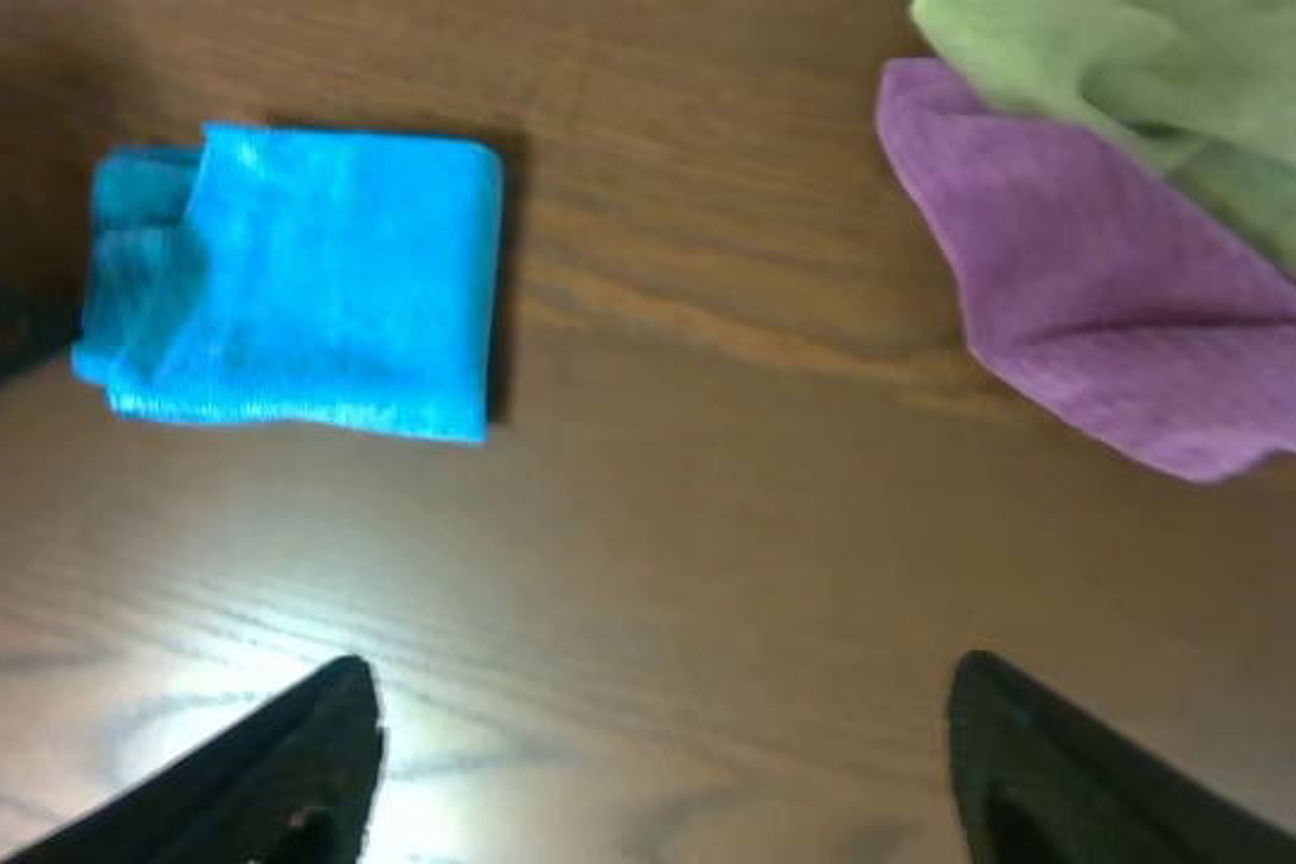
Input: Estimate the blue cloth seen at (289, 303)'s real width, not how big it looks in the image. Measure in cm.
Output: About 15.3cm
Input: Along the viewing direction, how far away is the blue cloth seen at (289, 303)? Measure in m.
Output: About 0.303m
